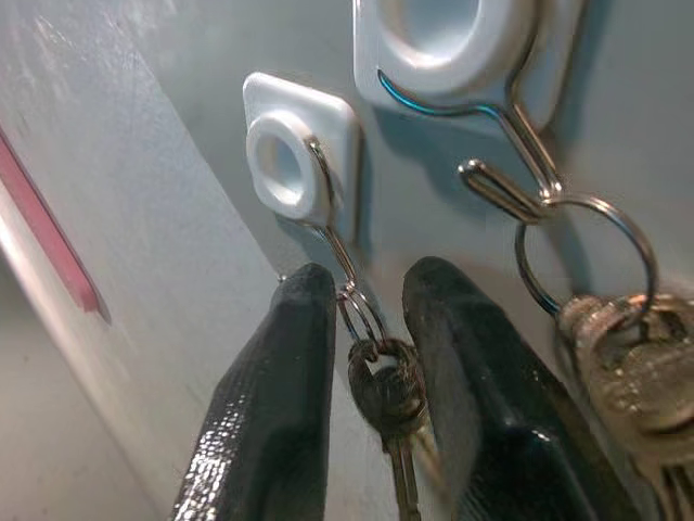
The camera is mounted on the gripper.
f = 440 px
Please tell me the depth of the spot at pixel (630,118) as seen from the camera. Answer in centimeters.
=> 6.9cm
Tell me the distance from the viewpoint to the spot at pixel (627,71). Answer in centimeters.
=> 6.7cm
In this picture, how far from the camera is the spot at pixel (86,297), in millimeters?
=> 504mm
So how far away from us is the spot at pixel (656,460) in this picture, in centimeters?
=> 7.7cm
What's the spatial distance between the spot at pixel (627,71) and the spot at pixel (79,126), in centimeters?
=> 31.6cm
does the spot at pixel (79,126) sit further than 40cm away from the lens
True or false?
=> false
